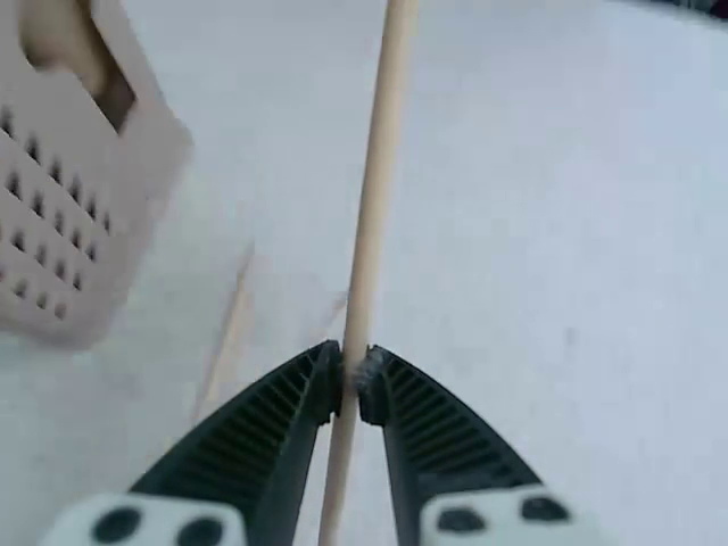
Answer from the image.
Q1. Find which of the point at x=521, y=524 and the point at x=146, y=356 lies farther from the camera. Use a full sentence.
A1. Seen from the camera, of the point at x=521, y=524 and the point at x=146, y=356 the further one is the point at x=146, y=356.

Q2. Estimate how far from the lens the point at x=605, y=292 is. (in cm) Use a full sentence.
A2. The estimated depth of the point at x=605, y=292 from the camera is 32.6 cm.

Q3. Of the two, the point at x=567, y=481 and the point at x=447, y=421, which is closest to the camera? Use a full sentence.
A3. For the point at x=567, y=481 versus the point at x=447, y=421, closer to the camera is the point at x=447, y=421.

